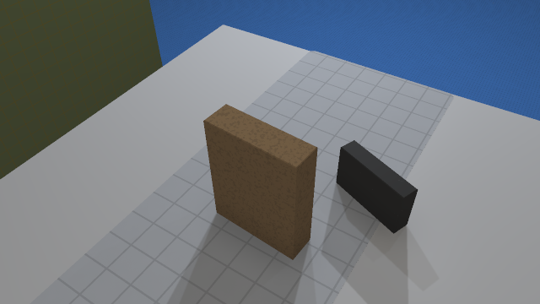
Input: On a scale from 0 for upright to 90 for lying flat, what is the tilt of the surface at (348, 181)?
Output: ~0 deg.
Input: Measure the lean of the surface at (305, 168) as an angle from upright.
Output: ~0 deg.
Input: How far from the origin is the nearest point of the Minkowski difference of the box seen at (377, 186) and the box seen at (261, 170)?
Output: ~7.8 cm.
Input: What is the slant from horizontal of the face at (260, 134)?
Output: ~0 deg.
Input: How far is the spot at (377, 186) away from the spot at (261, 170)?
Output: ~14.1 cm.
